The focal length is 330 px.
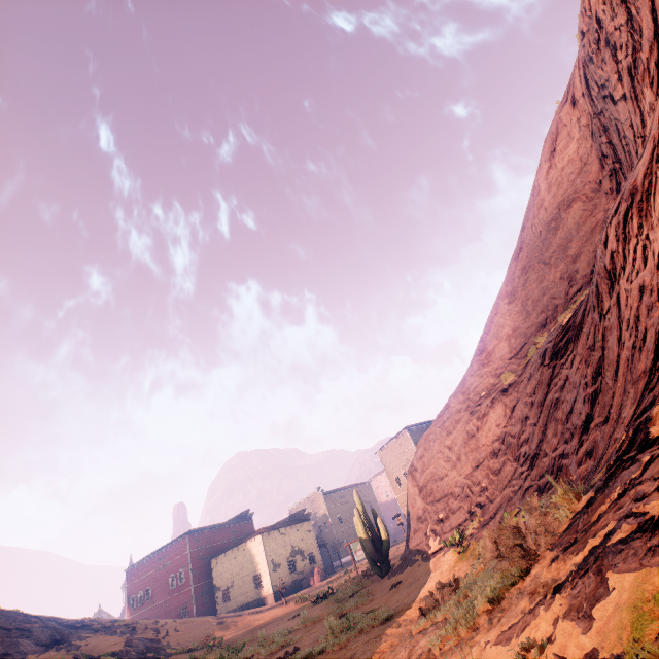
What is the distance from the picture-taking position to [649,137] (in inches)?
192

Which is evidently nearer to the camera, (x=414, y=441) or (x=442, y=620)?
(x=442, y=620)

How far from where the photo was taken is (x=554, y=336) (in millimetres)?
9820

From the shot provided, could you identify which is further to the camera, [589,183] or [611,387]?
[589,183]

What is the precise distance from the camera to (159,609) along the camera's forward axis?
44625 millimetres

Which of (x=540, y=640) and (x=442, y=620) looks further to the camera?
(x=442, y=620)

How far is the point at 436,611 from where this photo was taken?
6.48m

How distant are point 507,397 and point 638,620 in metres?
11.8

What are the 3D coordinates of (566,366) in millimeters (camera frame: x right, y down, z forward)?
(5943, 915, 8250)

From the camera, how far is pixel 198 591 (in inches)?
1672

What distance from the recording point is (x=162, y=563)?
1842 inches

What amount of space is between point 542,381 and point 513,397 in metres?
2.35

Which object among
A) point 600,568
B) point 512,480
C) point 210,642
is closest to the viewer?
point 600,568

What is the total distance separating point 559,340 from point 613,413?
14.9ft

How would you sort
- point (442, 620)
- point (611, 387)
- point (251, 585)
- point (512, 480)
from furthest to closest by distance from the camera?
point (251, 585) > point (512, 480) > point (442, 620) > point (611, 387)

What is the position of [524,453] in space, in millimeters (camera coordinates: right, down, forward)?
(5792, 3683, 9781)

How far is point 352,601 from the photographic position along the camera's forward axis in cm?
1294

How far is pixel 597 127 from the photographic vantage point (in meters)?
10.1

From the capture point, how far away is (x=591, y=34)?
8.45 metres

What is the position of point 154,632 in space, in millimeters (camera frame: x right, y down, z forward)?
(-14045, 24403, 26516)

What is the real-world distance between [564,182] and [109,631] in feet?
136

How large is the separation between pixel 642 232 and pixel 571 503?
12.5 ft

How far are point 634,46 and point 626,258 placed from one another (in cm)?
529
